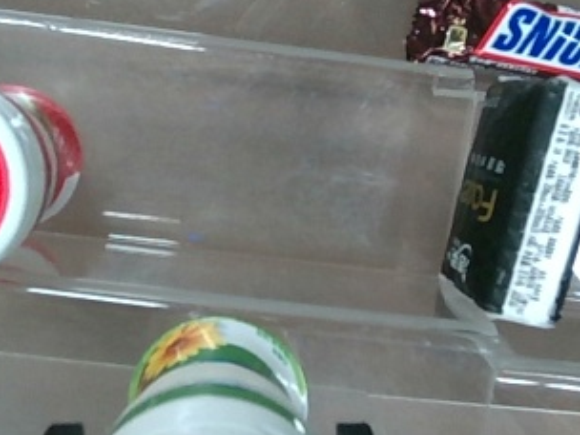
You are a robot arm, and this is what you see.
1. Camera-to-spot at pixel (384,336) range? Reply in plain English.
Around 24.1 cm.
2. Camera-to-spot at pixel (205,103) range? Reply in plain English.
Around 34.7 cm.
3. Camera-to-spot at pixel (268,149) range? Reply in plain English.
Around 35.2 cm.
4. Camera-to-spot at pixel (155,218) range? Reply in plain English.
Around 35.3 cm.
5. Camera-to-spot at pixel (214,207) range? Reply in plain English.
Around 35.4 cm.
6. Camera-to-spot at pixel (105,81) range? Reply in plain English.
Around 34.2 cm.
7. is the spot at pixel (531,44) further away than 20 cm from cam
Yes
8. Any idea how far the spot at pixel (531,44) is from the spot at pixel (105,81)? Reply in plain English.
Straight line: 19.1 cm.
